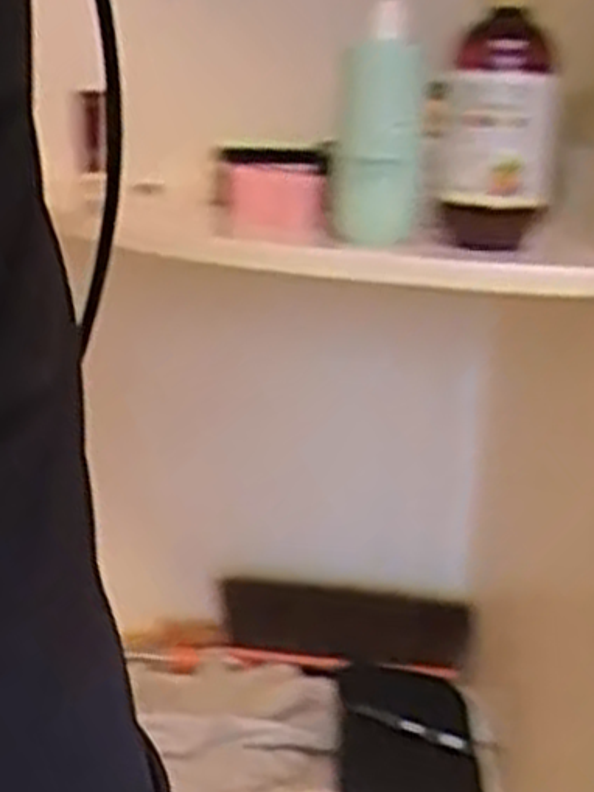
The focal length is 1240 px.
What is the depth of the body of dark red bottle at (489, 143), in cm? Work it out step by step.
Opposite edges: (507, 5), (488, 251)
True span ≈ 16.7 cm
Apparent span = √((507 − 488)² + (251 − 5)²) = 247 px
Distance from the camera = focal length × true span ÷ apparent span = 1240 × 16.7 ÷ 247 = 83.8 cm
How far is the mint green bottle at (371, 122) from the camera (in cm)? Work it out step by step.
Opposite edges: (381, 0), (376, 246)
True span ≈ 17.6 cm
Apparent span = √((381 − 376)² + (246 − 0)²) = 246 px
Distance from the camera = focal length × true span ÷ apparent span = 1240 × 17.6 ÷ 246 = 88.7 cm
